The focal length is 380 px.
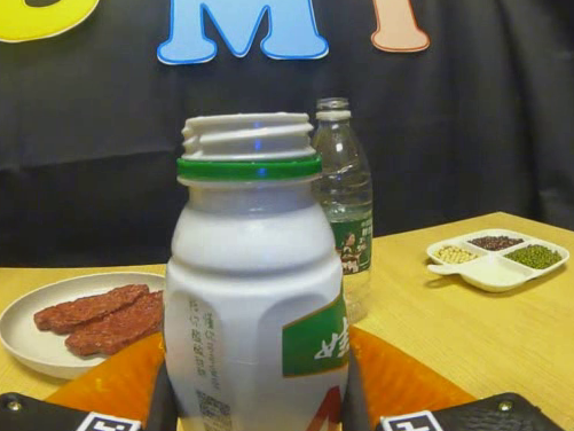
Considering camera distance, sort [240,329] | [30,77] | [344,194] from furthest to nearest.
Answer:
[30,77], [344,194], [240,329]

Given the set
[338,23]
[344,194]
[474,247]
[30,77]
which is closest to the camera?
[344,194]

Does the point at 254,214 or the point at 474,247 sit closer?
the point at 254,214

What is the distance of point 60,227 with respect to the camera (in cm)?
61.8

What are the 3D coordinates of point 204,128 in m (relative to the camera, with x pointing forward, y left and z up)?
(0.089, 0.020, 0.024)

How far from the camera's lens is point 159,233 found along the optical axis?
2.262ft

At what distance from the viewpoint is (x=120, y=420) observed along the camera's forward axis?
71 mm

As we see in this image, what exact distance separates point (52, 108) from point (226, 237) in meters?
0.678

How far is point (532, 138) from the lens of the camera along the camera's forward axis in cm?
85.5

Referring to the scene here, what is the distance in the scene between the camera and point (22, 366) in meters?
0.243

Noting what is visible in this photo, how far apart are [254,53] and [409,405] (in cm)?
74.5

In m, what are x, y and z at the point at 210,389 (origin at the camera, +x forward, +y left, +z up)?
(0.094, 0.021, -0.057)

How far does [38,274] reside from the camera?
1.448 feet

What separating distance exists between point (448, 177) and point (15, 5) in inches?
43.90

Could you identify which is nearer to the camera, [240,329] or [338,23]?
[240,329]

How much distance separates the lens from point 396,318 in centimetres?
34.8

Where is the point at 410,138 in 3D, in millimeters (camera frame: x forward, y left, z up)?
(847, -298, 206)

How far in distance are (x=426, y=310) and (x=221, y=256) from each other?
0.323 metres

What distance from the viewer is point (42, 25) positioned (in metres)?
0.523

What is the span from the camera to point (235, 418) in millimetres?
94

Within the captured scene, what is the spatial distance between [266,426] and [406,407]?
0.133ft

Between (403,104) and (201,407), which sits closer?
(201,407)

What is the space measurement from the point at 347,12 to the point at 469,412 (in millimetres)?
887
